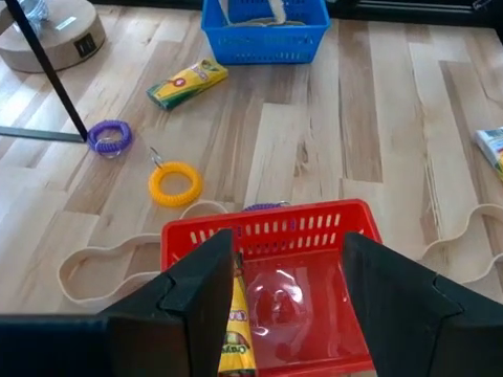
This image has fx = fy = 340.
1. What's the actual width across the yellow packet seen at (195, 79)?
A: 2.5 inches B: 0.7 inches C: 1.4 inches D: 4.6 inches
C
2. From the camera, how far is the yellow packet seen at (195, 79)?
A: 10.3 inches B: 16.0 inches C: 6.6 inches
B
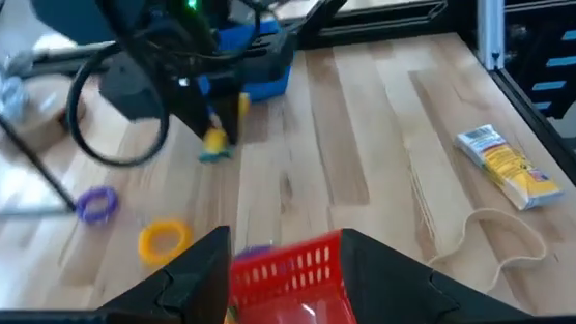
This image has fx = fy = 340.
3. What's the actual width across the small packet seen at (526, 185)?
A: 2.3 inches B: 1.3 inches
B
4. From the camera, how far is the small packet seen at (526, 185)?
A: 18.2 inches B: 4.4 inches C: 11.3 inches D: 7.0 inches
C
